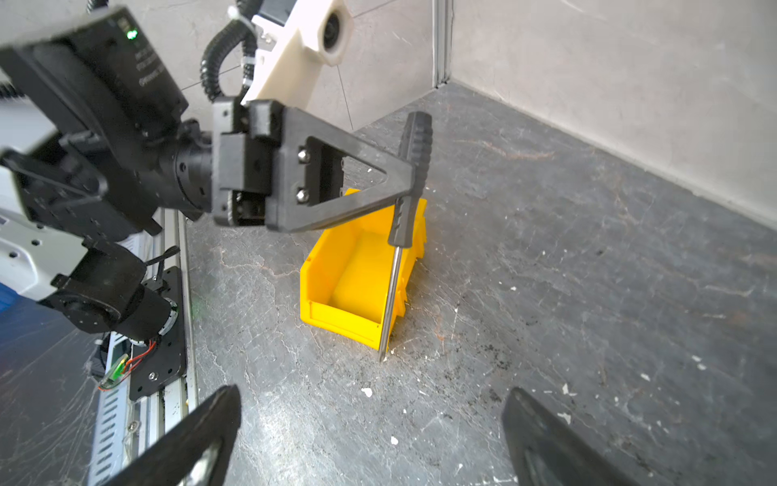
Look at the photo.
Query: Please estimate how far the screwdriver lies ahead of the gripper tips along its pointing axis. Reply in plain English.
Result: The gripper's remaining advance to be level with the screwdriver is 95 mm.
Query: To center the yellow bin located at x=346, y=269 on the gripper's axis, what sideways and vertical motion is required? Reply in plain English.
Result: To center the yellow bin located at x=346, y=269 on the tool axis, the gripper moves 36 mm to the left and 134 mm down.
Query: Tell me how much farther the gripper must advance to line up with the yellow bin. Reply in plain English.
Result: Counting only the direction the gripper points, the yellow bin is ahead of the jaw tips by 293 mm.
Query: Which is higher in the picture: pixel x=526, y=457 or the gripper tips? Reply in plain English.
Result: The gripper tips are higher in the picture.
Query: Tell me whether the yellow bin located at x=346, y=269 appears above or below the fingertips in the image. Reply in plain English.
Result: In the image, the yellow bin located at x=346, y=269 is above the fingertips.
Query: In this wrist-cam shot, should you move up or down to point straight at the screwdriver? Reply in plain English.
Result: From the wrist cam's viewpoint, getting the tool on the screwdriver means going up.
